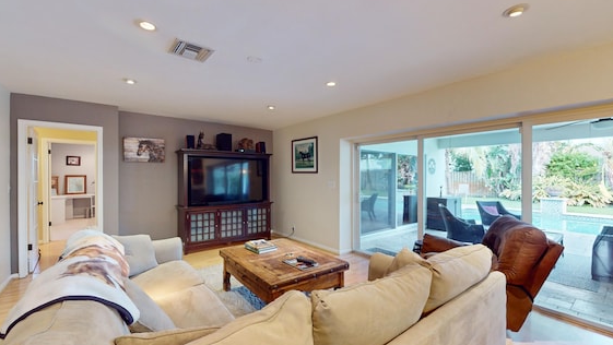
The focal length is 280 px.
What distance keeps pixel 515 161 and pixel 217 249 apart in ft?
14.0

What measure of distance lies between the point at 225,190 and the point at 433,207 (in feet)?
11.0

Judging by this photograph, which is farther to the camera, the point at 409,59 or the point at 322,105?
the point at 322,105

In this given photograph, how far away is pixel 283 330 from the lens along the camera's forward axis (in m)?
0.84

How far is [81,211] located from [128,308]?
325 inches

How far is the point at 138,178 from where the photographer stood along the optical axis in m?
4.37

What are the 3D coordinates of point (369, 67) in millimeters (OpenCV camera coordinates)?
(577, -971, 2588)

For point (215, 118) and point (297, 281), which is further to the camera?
point (215, 118)

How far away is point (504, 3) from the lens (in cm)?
167

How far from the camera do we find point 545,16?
5.95 feet

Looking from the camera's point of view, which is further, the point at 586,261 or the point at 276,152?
the point at 276,152

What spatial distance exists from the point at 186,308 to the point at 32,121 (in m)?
3.37

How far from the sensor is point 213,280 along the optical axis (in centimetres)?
325

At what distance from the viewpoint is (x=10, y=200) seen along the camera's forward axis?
3177 millimetres

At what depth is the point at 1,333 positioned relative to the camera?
759mm

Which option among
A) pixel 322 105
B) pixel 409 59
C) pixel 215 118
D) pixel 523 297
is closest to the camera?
pixel 523 297

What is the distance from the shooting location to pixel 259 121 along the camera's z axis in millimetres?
5082

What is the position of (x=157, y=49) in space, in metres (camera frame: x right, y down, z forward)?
(-1.19, -0.98, 2.17)

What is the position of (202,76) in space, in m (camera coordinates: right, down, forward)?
(-1.06, -0.97, 2.77)

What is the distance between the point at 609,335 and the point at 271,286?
265 cm

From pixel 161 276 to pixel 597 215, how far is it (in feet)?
12.1

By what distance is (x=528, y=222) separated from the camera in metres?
2.74

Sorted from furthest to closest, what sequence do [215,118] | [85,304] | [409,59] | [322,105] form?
[215,118] > [322,105] > [409,59] > [85,304]
